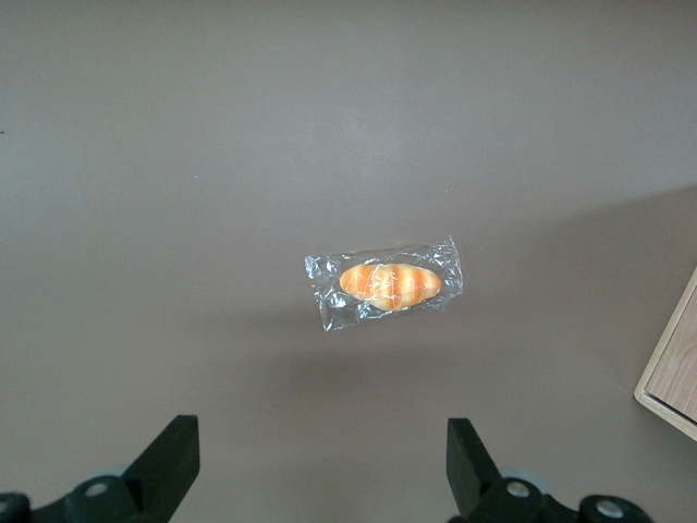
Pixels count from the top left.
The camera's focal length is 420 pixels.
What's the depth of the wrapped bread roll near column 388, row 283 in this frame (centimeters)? Roughly 55.6 cm
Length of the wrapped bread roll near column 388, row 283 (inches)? Roughly 5.2 in
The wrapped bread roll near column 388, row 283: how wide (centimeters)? Roughly 6.3 cm
